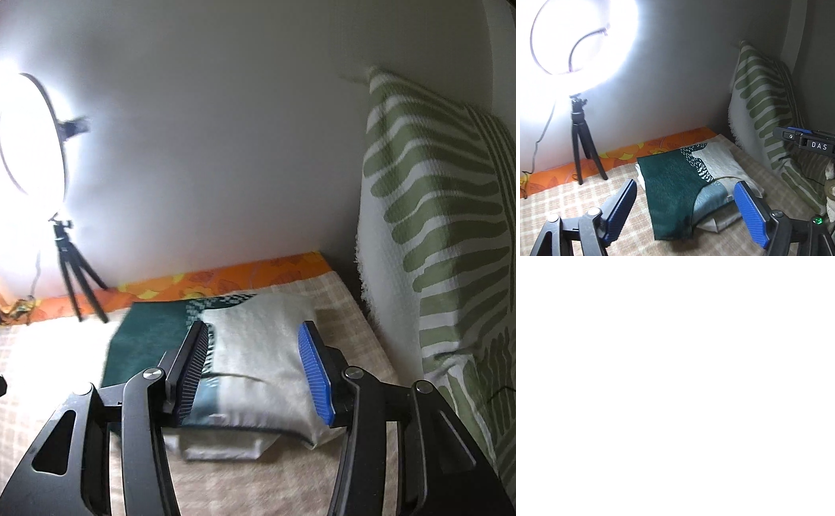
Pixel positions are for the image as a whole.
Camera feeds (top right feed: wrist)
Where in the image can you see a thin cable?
[538,141]

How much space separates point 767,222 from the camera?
0.196ft

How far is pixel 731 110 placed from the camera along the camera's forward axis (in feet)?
1.86

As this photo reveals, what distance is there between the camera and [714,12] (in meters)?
0.35

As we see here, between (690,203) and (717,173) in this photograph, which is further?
(717,173)

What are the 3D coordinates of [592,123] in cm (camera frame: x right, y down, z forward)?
(-20.8, -1.2, 33.4)

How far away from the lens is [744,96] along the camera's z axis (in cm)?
51.1

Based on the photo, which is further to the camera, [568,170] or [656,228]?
[568,170]

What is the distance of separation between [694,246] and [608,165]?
11.59 inches

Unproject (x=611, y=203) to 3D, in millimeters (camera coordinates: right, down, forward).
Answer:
(-40, 45, 79)

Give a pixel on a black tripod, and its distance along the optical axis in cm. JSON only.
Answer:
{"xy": [582, 138], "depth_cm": 29.5}

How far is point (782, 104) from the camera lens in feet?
1.67

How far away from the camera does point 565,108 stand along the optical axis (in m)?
0.28

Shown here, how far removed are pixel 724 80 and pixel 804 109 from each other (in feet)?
2.36

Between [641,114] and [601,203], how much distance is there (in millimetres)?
248

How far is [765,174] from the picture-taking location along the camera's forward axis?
452 millimetres

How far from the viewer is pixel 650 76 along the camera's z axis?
360 mm

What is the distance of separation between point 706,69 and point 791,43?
681mm

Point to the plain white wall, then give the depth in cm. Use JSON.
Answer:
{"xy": [695, 40], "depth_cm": 36.8}

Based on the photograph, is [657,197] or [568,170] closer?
[657,197]
